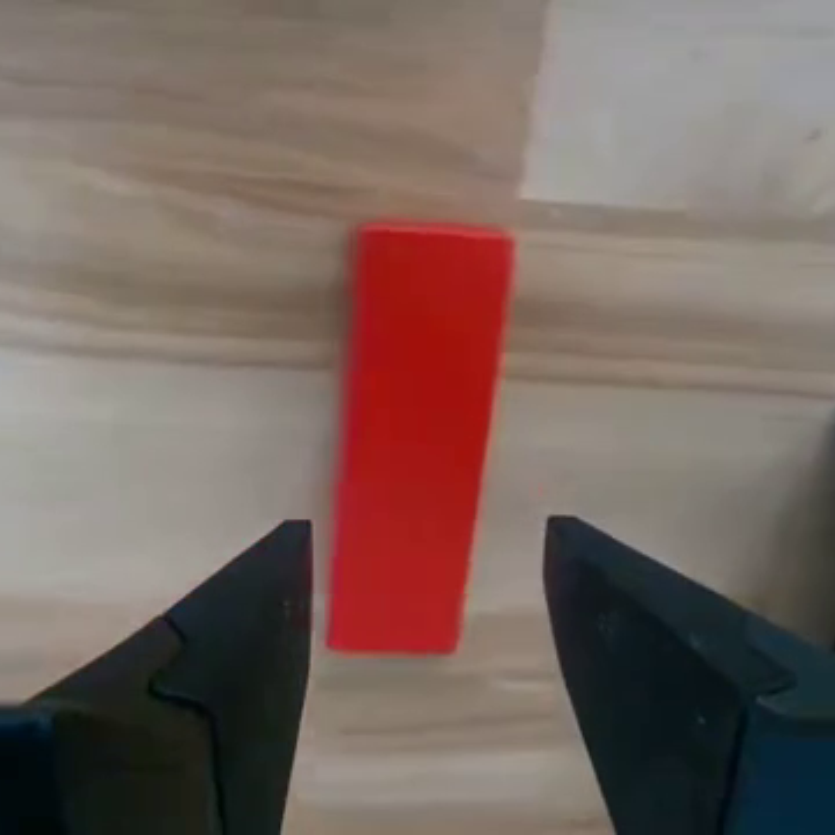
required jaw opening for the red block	2.5cm
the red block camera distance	12.3cm
